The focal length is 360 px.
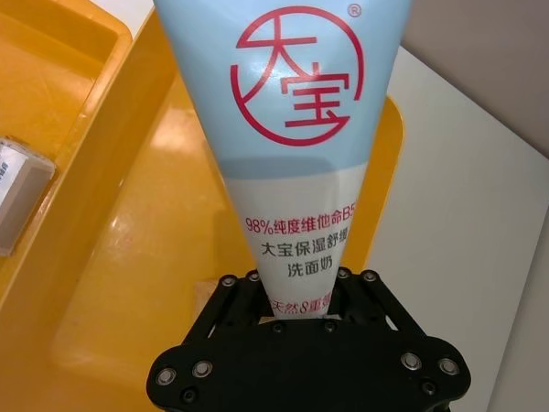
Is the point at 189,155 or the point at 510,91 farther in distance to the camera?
the point at 510,91

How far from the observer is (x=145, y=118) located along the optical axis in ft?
0.942

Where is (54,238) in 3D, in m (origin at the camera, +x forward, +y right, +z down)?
(0.225, -0.137, 0.020)

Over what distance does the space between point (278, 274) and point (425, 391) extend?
0.054 m

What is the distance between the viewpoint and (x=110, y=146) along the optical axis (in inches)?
9.57

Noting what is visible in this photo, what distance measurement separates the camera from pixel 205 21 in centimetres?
7.5

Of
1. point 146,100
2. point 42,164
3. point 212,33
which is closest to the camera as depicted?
point 212,33

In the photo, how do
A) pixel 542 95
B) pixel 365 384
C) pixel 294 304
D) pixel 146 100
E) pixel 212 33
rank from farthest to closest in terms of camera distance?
pixel 542 95
pixel 146 100
pixel 294 304
pixel 365 384
pixel 212 33

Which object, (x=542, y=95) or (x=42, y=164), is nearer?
(x=42, y=164)

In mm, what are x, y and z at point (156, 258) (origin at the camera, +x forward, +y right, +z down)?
(314, -102, 46)

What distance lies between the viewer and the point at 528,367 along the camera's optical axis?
429 mm

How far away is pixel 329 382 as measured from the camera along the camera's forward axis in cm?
10.4

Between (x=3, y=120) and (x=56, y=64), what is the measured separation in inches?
2.33

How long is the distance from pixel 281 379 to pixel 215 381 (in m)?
0.020

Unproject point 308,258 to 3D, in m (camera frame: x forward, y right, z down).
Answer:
(0.111, 0.011, 0.016)

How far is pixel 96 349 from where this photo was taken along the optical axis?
0.971ft

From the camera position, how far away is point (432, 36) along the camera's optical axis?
408 millimetres

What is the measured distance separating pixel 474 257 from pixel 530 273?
107 millimetres

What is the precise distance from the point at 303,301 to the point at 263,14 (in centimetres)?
9.0

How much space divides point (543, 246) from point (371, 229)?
337 millimetres

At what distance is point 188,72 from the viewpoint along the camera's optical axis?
0.280 feet

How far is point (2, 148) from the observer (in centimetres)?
21.1

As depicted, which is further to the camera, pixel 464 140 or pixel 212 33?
pixel 464 140
